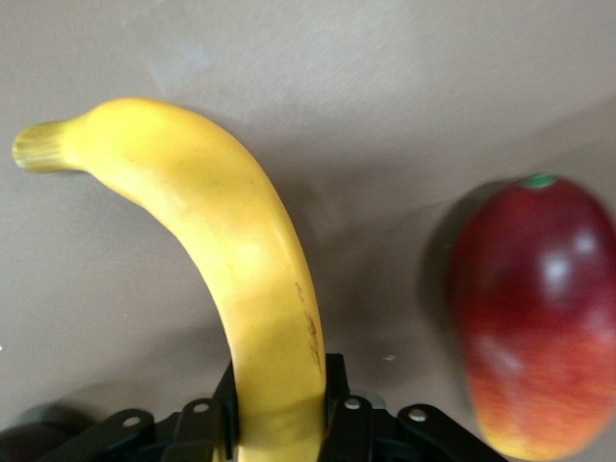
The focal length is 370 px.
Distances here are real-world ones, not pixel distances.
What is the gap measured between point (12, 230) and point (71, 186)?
0.04 m

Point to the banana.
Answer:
(242, 251)

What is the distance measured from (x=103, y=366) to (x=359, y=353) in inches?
4.98

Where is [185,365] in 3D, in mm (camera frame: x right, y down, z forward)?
(-62, 64, 184)

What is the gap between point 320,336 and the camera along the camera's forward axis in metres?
0.13

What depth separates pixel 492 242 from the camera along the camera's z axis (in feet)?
0.42

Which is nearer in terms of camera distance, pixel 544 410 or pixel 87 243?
pixel 544 410

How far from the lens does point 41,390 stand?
185 mm

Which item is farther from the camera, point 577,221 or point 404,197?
point 404,197

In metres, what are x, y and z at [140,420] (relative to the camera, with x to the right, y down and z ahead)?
(-0.050, 0.054, 0.109)

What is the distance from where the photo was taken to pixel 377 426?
0.11 m

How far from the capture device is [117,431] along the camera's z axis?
10.3 cm

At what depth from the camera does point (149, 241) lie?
0.543ft

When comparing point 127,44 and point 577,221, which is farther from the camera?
point 127,44

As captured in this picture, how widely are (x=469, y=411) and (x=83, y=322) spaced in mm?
199

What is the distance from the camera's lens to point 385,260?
17.0cm

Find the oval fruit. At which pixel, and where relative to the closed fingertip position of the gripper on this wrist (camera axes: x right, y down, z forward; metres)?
(535,317), offset (0.084, -0.035, -0.043)

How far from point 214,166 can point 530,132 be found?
0.13 meters

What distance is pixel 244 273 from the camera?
0.12m
